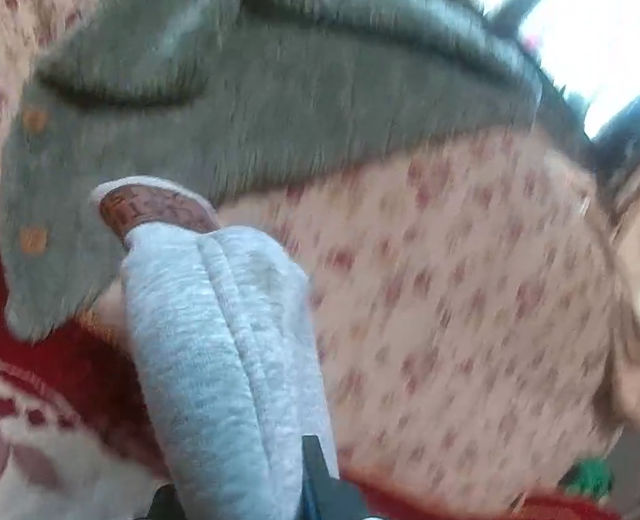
the dark grey garment at column 262, row 87 observed depth ... 39.2 cm
sensor-to-pink floral bedspread at column 431, row 304 distance ... 52.0 cm
pixel column 382, row 327 camera depth ... 49.3 cm
